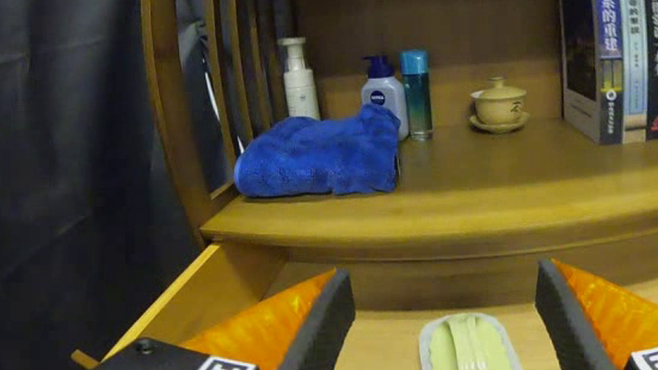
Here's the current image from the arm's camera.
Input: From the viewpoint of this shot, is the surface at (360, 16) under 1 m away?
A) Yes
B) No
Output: A
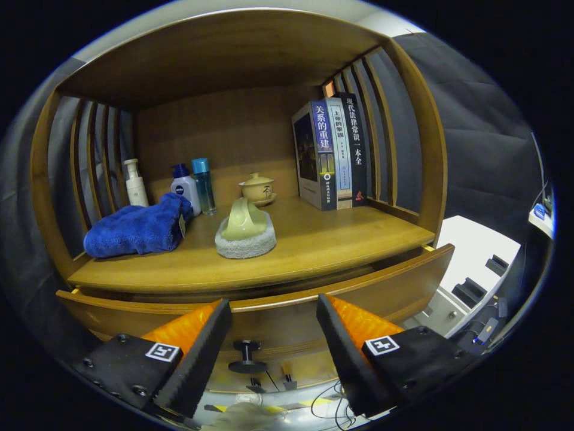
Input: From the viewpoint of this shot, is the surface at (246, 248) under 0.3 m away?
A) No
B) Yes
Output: B
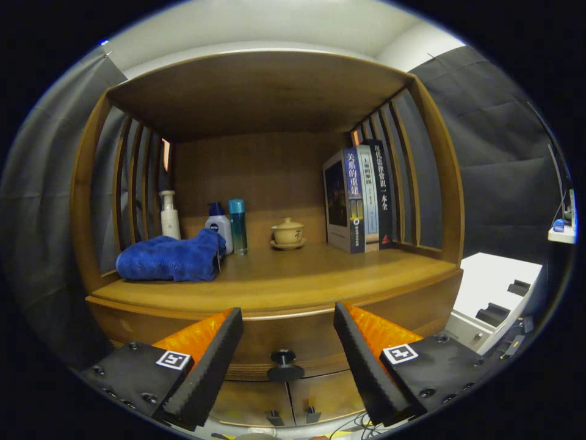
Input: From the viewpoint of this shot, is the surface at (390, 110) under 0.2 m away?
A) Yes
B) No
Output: B
